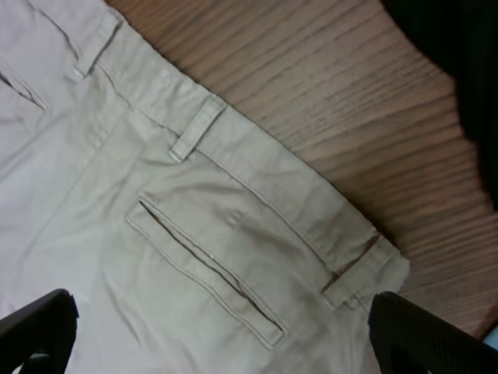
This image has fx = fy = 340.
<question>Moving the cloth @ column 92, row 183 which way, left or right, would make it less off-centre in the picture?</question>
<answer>right</answer>
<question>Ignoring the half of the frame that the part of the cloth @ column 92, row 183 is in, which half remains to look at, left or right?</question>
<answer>right</answer>
